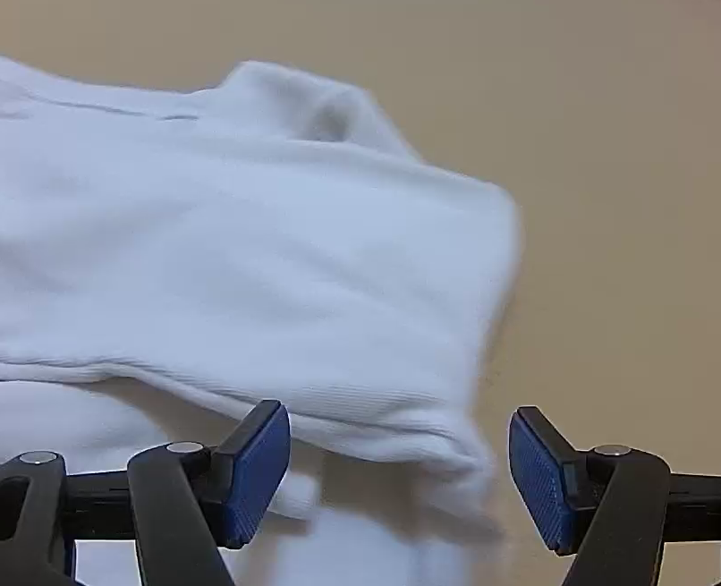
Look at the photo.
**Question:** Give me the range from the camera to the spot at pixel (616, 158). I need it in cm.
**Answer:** 41.7 cm

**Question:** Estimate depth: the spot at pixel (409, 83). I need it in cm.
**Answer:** 42.6 cm

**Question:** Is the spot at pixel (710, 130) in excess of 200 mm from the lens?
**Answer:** yes

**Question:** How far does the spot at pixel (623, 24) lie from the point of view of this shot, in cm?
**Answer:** 61.0 cm

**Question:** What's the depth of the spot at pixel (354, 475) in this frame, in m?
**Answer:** 0.210 m

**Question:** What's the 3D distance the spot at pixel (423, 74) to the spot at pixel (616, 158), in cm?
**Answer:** 13.8 cm

